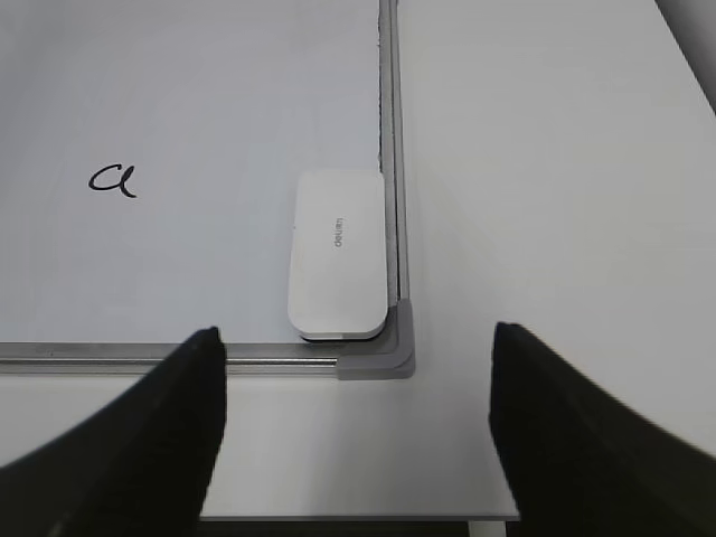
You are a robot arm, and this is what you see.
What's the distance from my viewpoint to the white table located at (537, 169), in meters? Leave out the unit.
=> 0.402
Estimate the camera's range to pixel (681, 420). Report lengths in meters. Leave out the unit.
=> 0.285
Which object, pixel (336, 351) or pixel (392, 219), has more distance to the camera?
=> pixel (392, 219)
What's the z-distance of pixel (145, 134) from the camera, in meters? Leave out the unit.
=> 0.443
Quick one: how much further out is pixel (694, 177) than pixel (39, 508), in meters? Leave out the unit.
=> 0.329
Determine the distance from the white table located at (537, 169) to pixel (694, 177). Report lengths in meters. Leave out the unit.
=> 0.107
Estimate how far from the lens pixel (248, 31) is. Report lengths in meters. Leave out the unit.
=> 0.529
